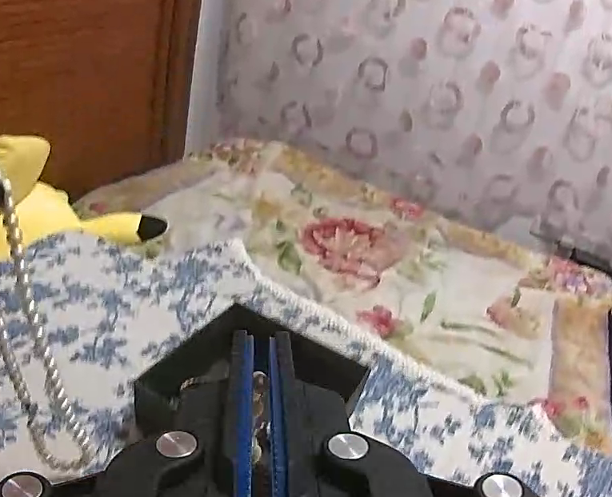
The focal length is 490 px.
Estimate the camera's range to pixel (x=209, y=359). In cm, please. Approximately 40.4 cm.
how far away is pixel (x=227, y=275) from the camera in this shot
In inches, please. 35.5 in, roughly.
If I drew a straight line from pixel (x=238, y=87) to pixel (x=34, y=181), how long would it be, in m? Estimated: 1.745 m.
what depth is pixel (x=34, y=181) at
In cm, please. The depth is 71.1 cm.
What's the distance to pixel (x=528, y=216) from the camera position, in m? It's roughly 2.027 m from the lens.
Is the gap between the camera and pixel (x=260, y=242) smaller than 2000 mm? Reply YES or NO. YES
